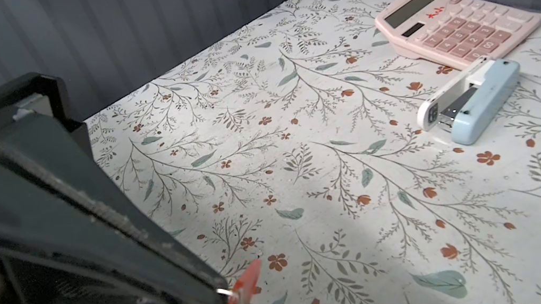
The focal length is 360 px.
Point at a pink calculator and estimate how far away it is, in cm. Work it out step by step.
Pixel: (440, 26)
Edges: (388, 6), (511, 49)
Apparent size = sqrt((511 - 388)^2 + (49 - 6)^2) = 130 px
Actual size ≈ 15.0 cm
Depth = focal length * actual size / apparent size = 360 * 15.0 / 130 = 41.5 cm
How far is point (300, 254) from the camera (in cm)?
30.0
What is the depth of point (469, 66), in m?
0.356
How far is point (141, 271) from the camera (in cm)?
9.4
